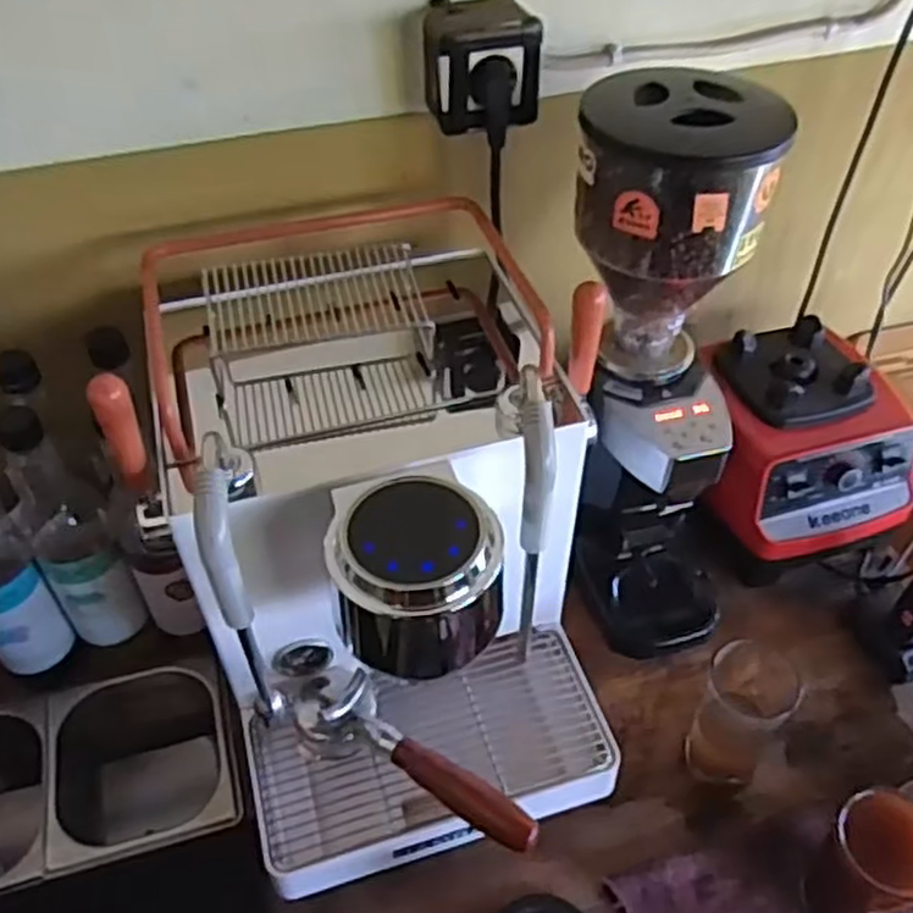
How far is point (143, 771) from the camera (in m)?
0.731
